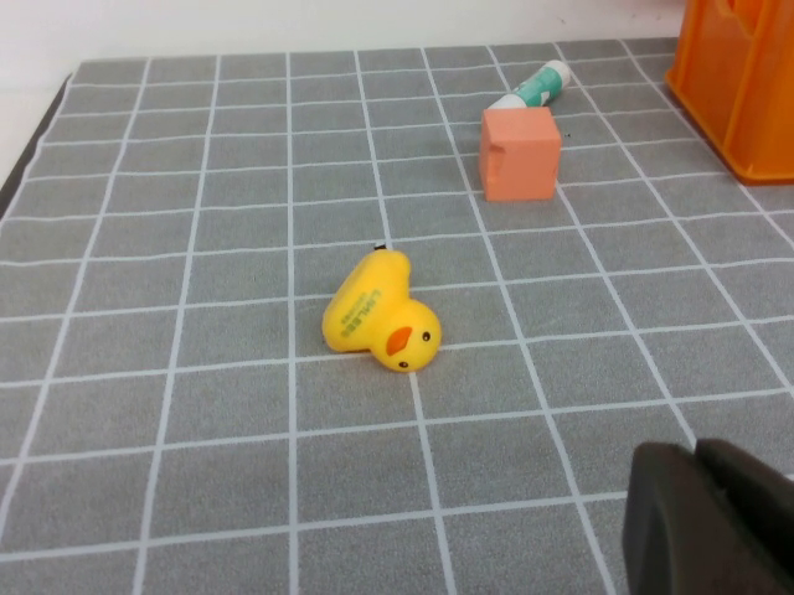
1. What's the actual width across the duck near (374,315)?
About 4.3 cm, judging by the image.
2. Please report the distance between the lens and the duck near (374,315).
Approximately 28.8 cm.
